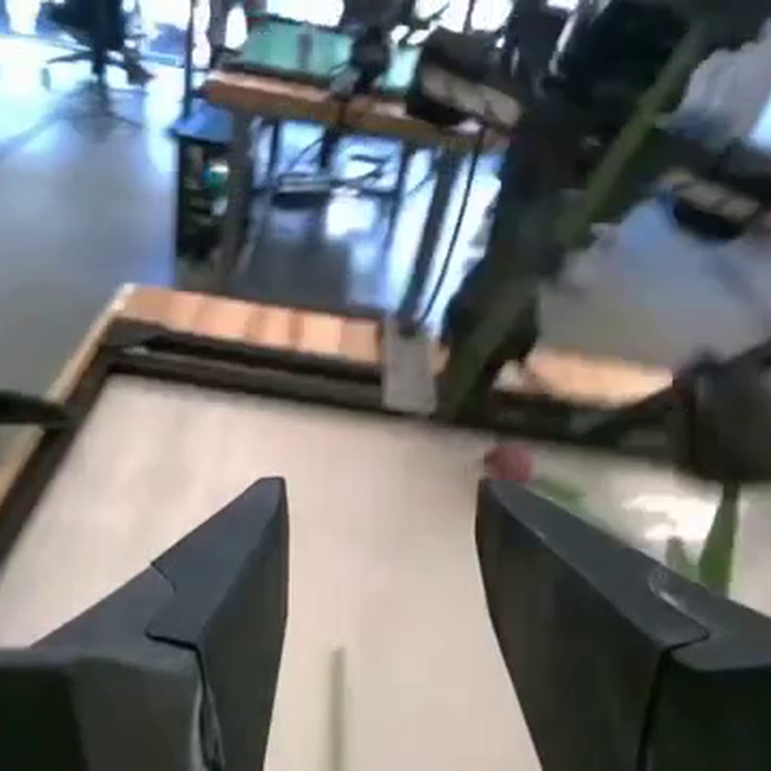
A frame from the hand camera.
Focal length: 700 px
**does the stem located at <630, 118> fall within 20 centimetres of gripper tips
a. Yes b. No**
b

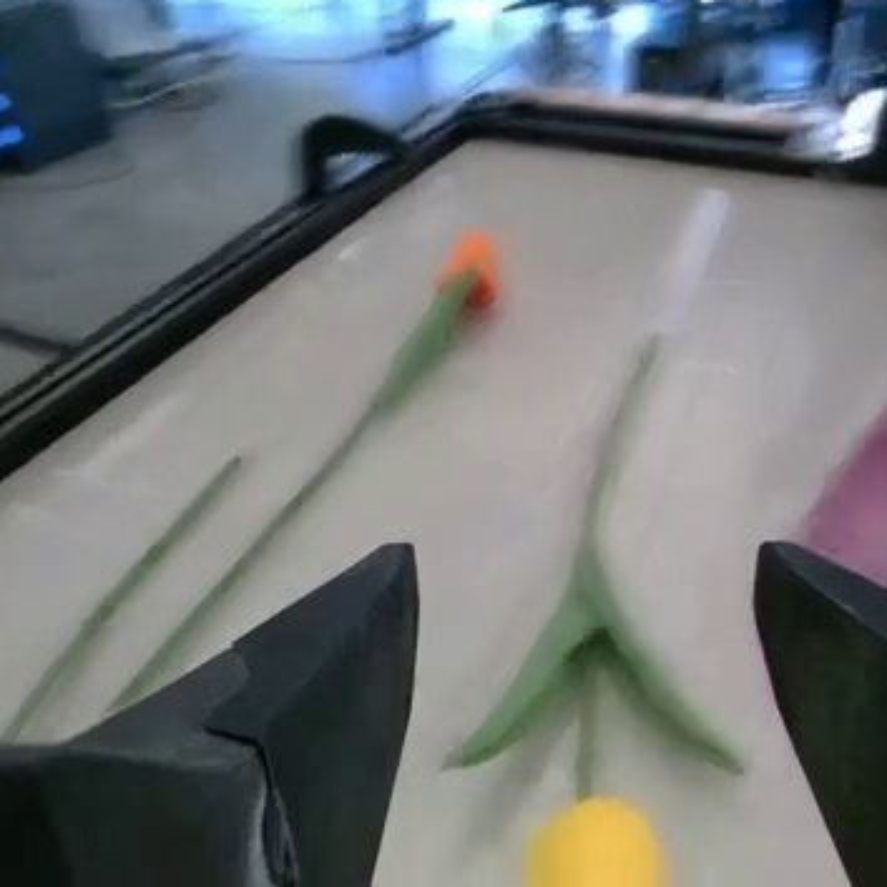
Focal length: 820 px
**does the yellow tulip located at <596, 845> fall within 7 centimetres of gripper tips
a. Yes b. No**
b

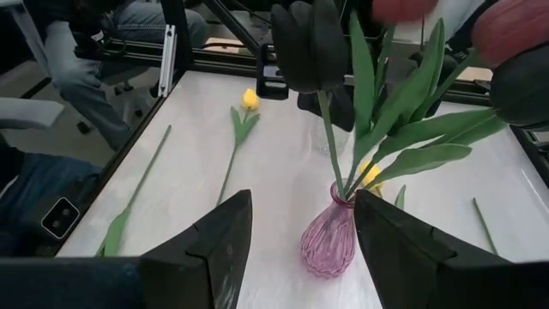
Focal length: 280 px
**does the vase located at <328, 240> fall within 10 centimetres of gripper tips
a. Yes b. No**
b

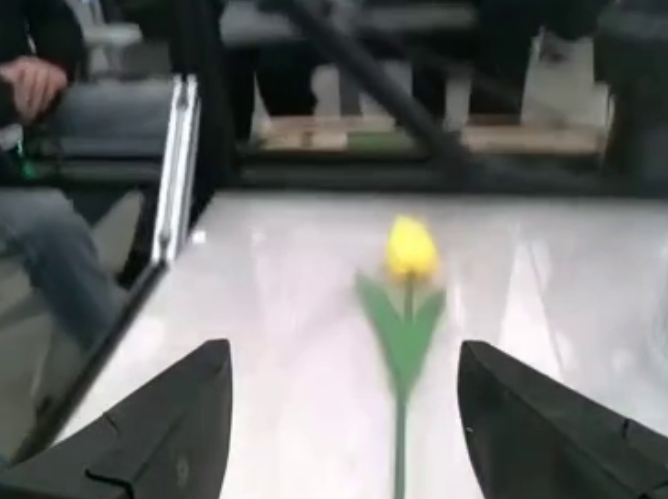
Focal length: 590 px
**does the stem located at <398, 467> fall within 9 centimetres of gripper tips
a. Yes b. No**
b

